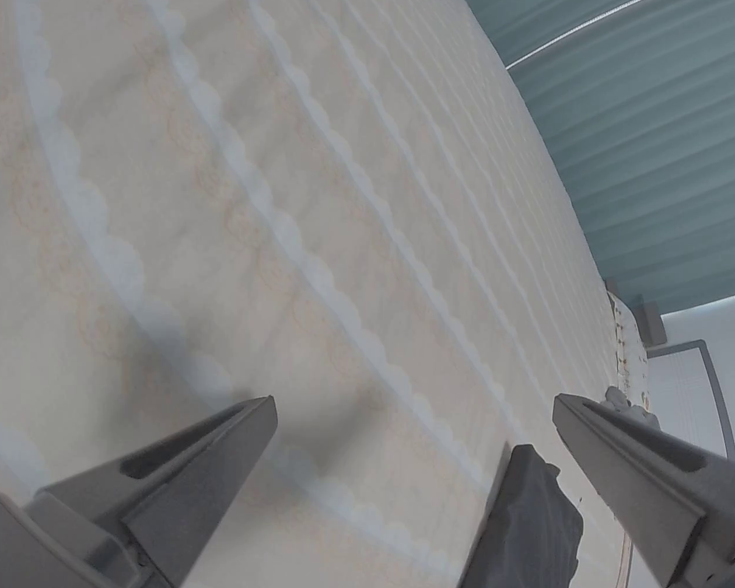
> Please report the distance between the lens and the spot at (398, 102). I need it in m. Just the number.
0.256
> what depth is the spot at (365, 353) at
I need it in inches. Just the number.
7.0
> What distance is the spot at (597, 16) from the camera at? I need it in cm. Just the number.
73.3
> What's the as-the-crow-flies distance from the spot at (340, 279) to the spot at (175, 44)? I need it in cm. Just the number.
16.5
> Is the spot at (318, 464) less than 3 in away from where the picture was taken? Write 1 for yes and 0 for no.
0
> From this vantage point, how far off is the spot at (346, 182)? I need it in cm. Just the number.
19.3
